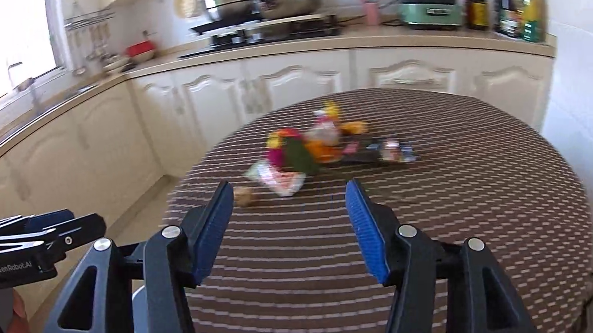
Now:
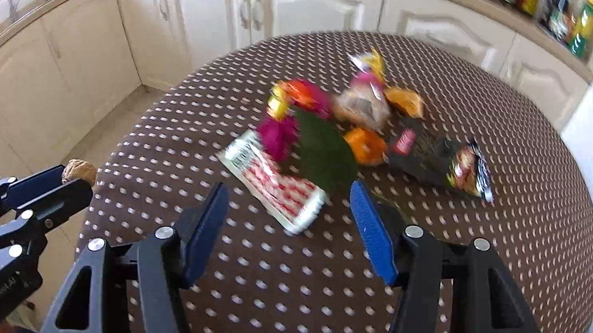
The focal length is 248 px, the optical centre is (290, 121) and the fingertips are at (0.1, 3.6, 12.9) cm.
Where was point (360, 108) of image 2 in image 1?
[324, 134]
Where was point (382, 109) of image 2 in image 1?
[337, 132]
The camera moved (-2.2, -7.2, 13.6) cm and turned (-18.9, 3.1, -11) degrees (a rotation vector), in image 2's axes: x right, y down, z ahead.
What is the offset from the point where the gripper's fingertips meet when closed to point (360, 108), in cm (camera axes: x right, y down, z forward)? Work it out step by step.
In image 1: (324, 134)
Lens distortion: small
With the camera's turn undone = (324, 134) rotated by (18.9, -3.1, 11) degrees = (316, 56)
Disparity in y = 56 - 108 = -52 px
Pixels from centre = 56 - 121 = -65 px
Depth = (focal length * move down - pixels from centre * move ahead) / disparity = (248 * (-7.2) - (-65) * 13.6) / (-52) = (-1785.6 - (-884)) / (-52) = -901.6 / (-52) = 17.3 cm
Right of the camera ≈ 5.1 cm
Down from the camera ≈ -1.0 cm
Offset = (right, down, depth) - fingertips = (5.1, -1.0, 17.3) - (0.1, 3.6, 12.9) = (5.0, -4.6, 4.4) cm
Between the fingers? no
